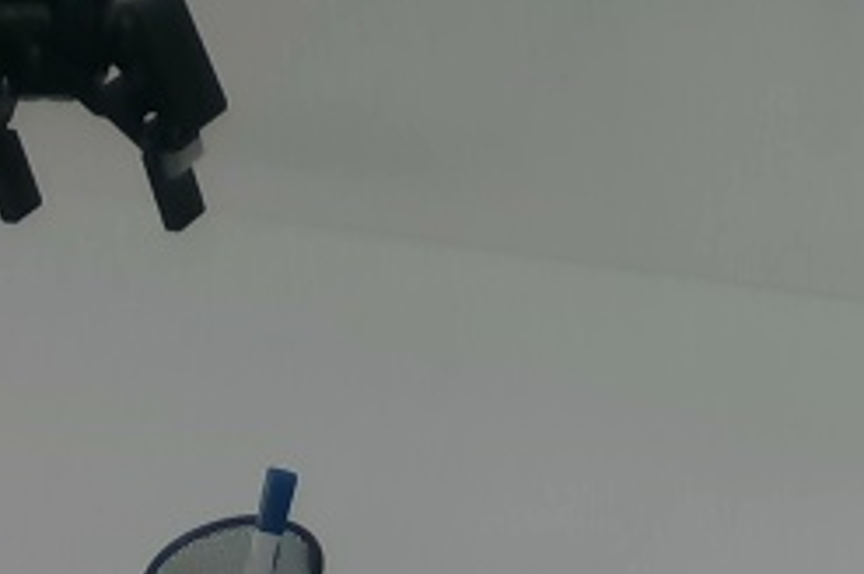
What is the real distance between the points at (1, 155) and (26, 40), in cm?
8.5
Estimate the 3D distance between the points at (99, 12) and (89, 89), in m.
0.031
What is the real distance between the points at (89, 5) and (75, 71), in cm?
2.8
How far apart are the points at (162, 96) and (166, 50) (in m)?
0.018
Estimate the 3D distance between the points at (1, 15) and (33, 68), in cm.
2.4
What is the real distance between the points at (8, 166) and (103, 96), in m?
0.094
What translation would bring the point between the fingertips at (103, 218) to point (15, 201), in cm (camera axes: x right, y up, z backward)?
-4.1, 0.9, -1.4
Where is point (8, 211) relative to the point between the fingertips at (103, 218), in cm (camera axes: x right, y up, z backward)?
-4.4, 0.4, -1.1
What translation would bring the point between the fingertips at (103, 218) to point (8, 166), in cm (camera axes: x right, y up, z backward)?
-4.3, 2.4, -0.9
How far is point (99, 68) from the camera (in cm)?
86.9
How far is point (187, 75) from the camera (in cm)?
86.3
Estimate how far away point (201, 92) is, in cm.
86.4
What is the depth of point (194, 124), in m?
0.854
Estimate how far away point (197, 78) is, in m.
0.861
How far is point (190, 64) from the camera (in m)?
0.853
